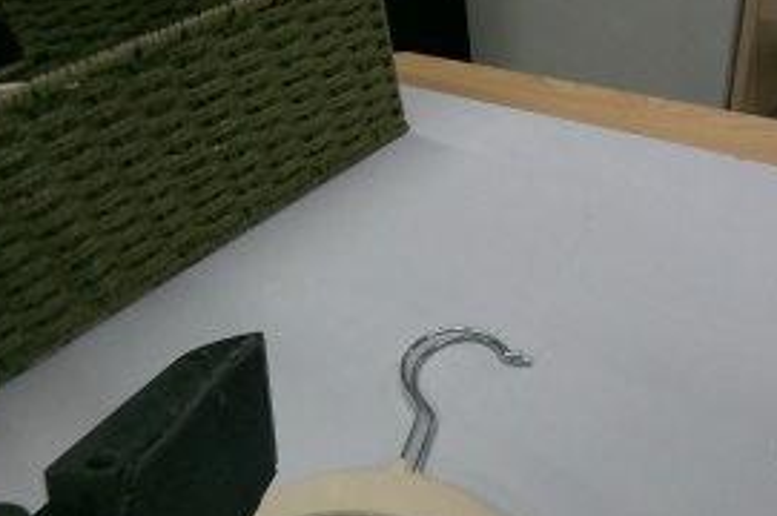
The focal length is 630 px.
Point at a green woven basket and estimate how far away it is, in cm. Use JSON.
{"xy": [81, 182], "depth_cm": 30.5}
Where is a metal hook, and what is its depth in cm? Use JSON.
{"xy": [440, 339], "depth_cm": 29.6}
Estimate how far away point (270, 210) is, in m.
0.392
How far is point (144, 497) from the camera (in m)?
0.063
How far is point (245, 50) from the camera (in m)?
0.344
